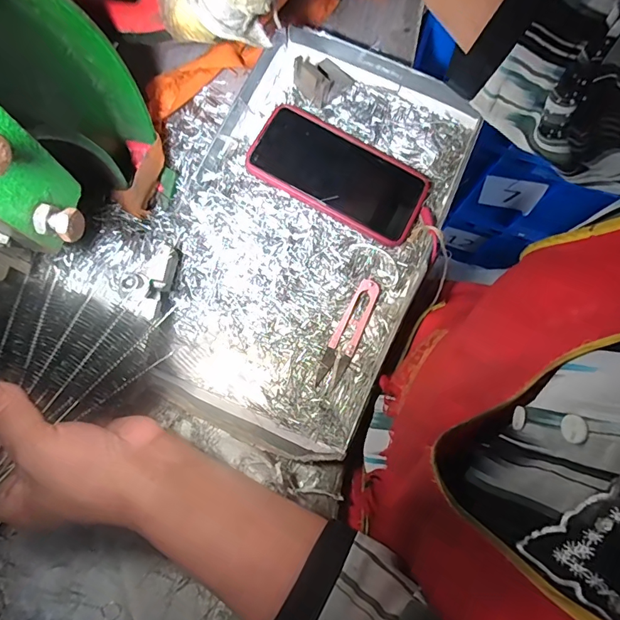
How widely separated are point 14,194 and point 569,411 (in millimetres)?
261

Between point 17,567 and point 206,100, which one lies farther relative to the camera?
point 206,100

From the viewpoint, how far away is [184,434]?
14.21 inches

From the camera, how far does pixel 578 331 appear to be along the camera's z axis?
22.0 cm

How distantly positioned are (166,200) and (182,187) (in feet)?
0.071

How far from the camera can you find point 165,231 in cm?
35.3

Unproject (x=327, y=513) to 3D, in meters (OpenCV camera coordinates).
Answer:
(0.014, 0.163, 0.349)

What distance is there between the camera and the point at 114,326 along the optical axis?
0.992 ft

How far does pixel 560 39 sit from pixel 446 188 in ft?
0.539

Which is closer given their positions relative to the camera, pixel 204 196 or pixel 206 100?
pixel 204 196

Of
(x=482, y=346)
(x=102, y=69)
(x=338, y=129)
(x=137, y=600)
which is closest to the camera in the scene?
(x=482, y=346)

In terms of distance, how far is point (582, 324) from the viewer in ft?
0.719

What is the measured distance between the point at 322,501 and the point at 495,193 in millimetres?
657

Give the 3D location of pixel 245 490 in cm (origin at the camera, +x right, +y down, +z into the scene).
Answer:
(-3.9, 10.9, 26.3)

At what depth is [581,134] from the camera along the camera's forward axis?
0.284m

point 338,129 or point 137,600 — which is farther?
point 338,129

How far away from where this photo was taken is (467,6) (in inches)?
9.92

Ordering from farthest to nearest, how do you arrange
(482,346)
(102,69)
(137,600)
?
1. (137,600)
2. (102,69)
3. (482,346)

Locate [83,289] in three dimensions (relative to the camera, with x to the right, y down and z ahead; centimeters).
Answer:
(-16.1, -1.5, 30.9)

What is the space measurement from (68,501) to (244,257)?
22.1 cm

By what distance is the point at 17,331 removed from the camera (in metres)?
0.269

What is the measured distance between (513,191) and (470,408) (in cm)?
62.8

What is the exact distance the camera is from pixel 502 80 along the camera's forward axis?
28.6 centimetres
